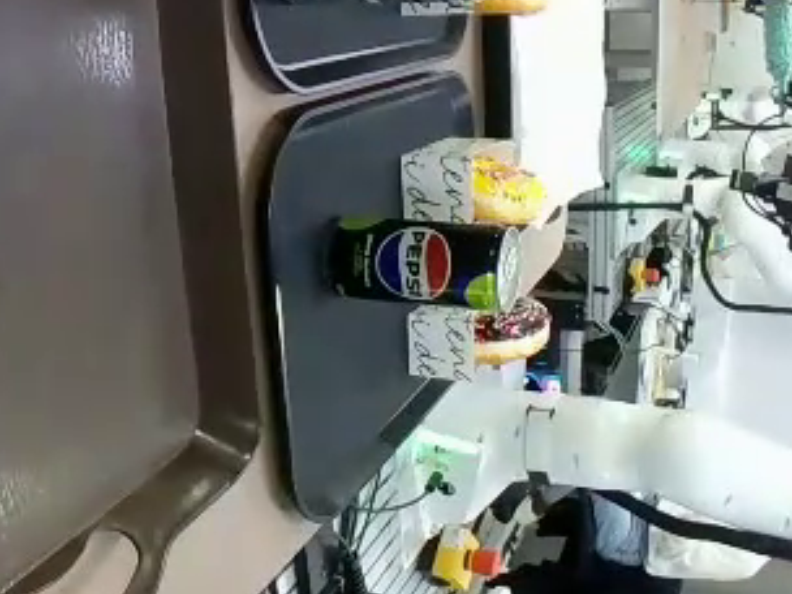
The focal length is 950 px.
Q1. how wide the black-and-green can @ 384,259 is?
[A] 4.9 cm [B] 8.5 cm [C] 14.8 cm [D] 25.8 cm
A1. A

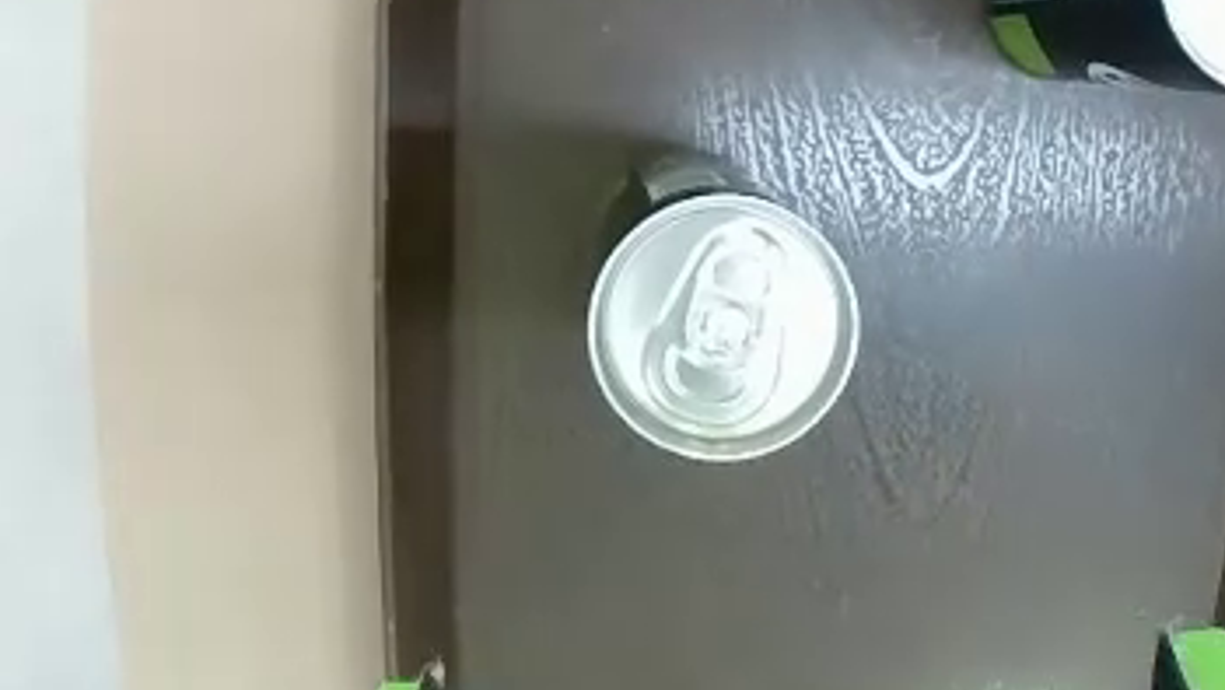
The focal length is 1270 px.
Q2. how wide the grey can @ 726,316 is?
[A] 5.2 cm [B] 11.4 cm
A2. A

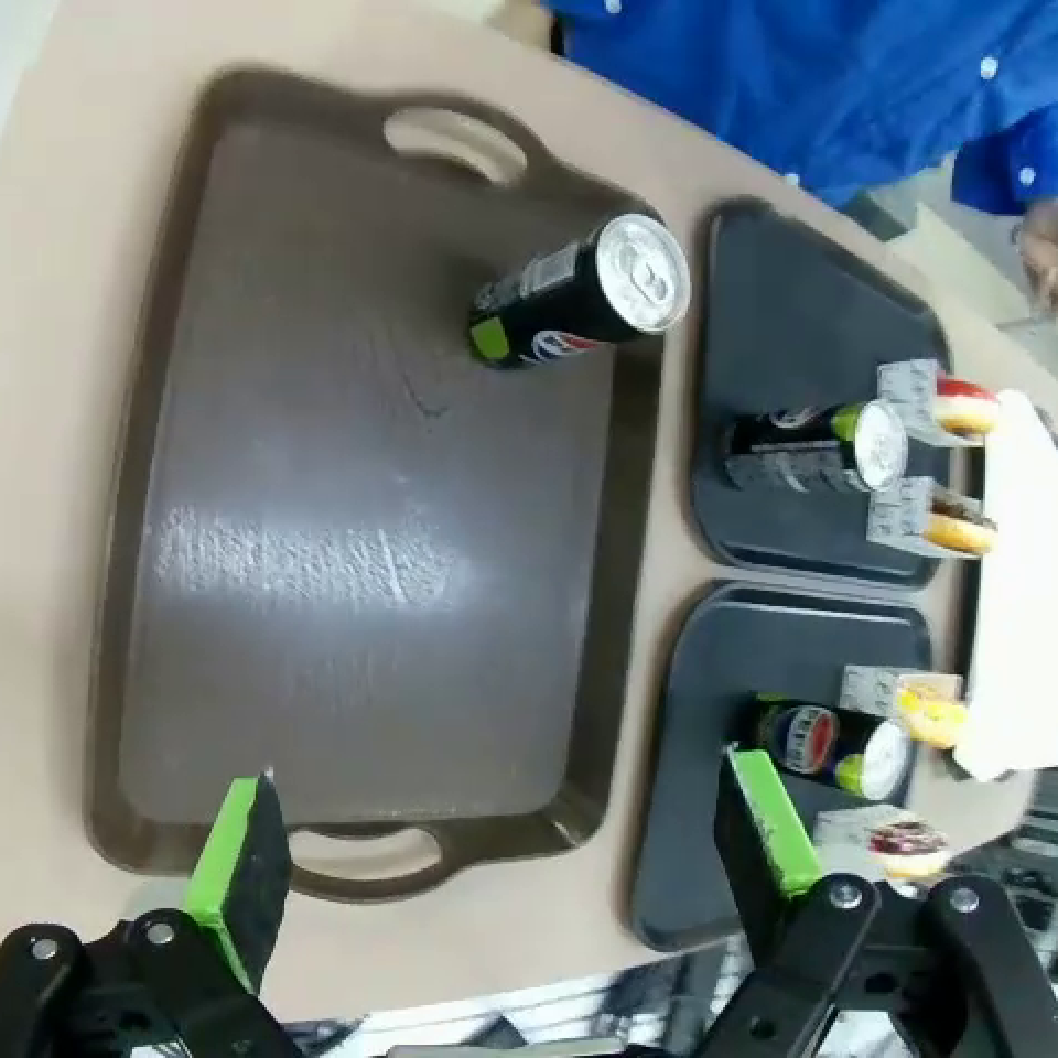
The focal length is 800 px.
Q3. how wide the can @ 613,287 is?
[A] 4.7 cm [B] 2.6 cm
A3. A

